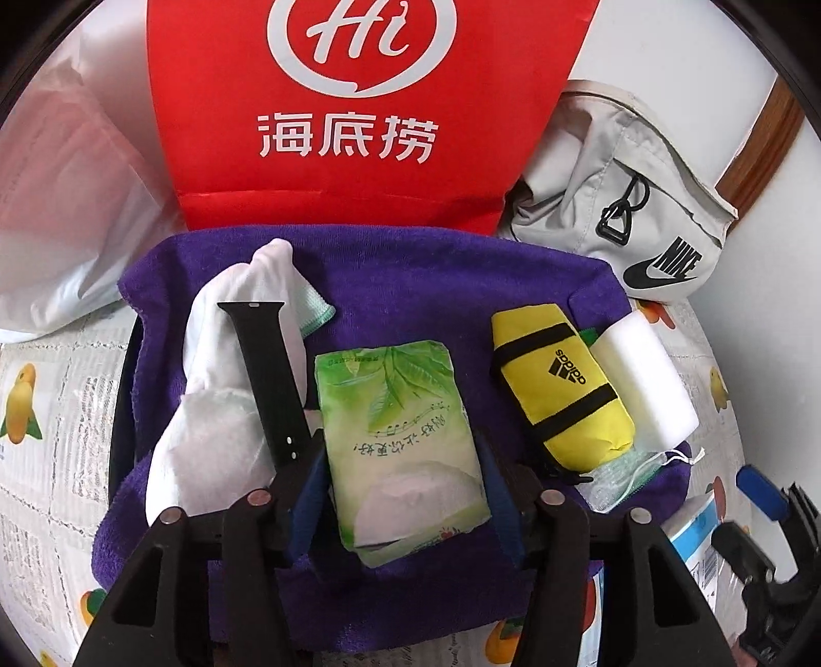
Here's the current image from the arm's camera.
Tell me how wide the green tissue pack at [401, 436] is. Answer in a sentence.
The green tissue pack at [401, 436] measures 5.1 centimeters across.

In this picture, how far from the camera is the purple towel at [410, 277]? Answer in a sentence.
The purple towel at [410, 277] sits 20.3 centimeters from the camera.

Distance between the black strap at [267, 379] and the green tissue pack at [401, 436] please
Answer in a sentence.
The distance from the black strap at [267, 379] to the green tissue pack at [401, 436] is 5.7 centimeters.

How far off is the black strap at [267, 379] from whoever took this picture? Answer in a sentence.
From the viewpoint of this photo, the black strap at [267, 379] is 11.5 centimeters away.

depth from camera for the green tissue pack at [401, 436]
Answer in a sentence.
In camera coordinates, the green tissue pack at [401, 436] has a depth of 10.4 centimeters.

